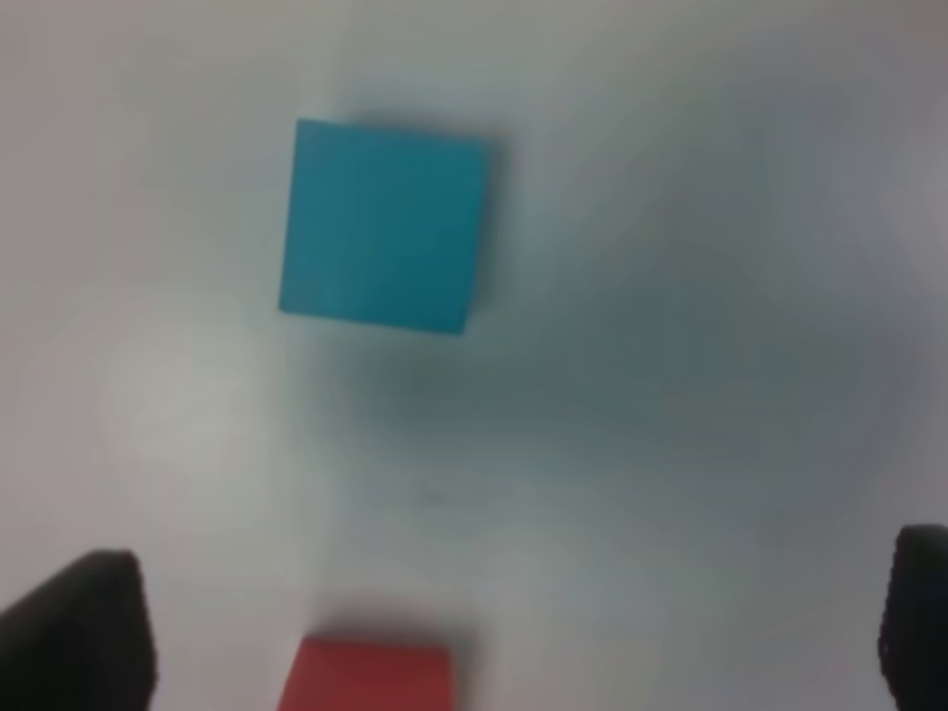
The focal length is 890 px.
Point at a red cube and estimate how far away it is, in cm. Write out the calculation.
Position in the image: (365, 673)
Edges: (289, 673), (452, 673)
Size in the image = 452 − 289 = 163 px
True size ≈ 3.9 cm
Distance = focal length × true size / size in the image = 890 × 3.9 / 163 = 21.3 cm
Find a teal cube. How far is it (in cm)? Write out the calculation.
Position in the image: (387, 224)
Edges: (379, 325), (399, 128)
Size in the image = √((399 − 379)² + (325 − 128)²) = 198 px
True size ≈ 4.0 cm
Distance = focal length × true size / size in the image = 890 × 4.0 / 198 = 18.0 cm
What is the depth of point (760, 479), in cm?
23.2
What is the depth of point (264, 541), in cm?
22.7
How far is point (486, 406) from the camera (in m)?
0.227
